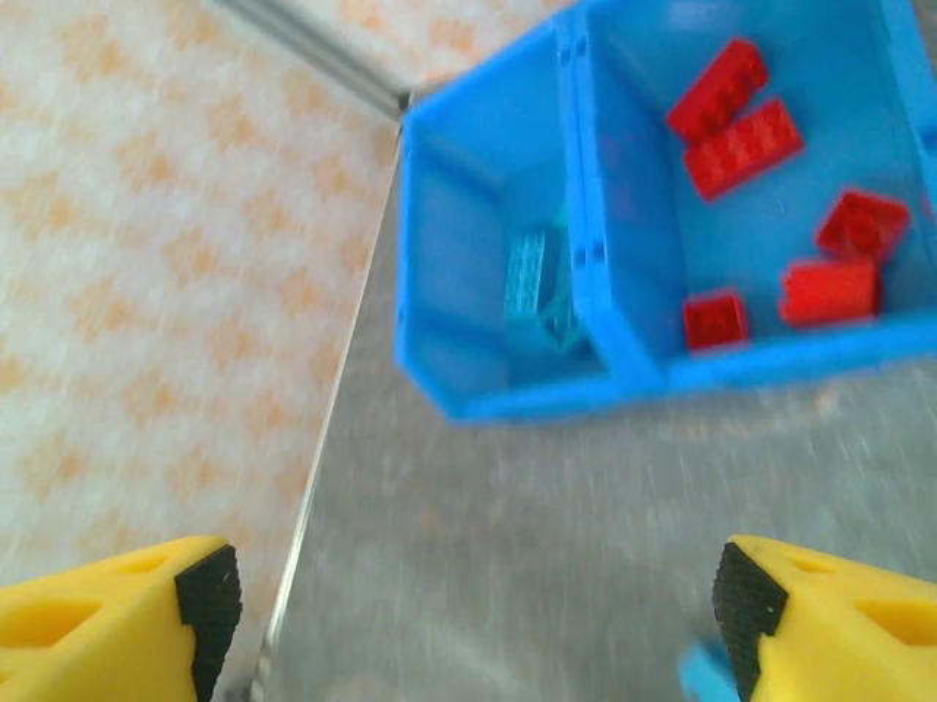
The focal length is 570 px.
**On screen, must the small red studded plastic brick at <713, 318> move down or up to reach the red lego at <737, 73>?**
up

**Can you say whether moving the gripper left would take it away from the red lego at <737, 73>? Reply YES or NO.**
YES

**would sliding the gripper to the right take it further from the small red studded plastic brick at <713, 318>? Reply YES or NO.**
NO

